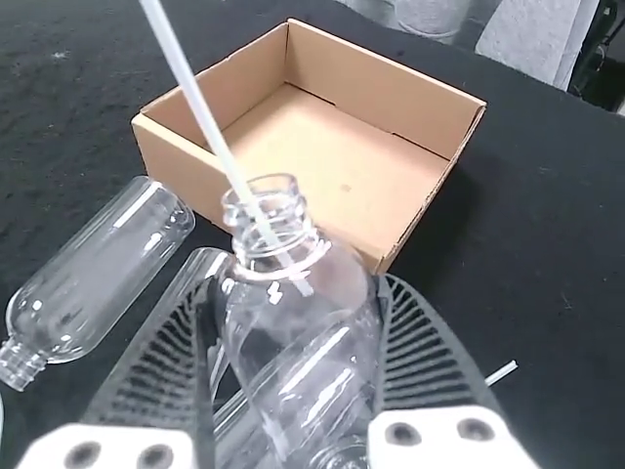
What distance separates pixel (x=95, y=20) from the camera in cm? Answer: around 40.6cm
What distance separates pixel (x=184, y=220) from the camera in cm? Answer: around 23.9cm
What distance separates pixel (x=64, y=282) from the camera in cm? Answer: around 20.2cm
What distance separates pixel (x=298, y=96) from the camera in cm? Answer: around 34.4cm
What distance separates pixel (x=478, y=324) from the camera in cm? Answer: around 24.0cm
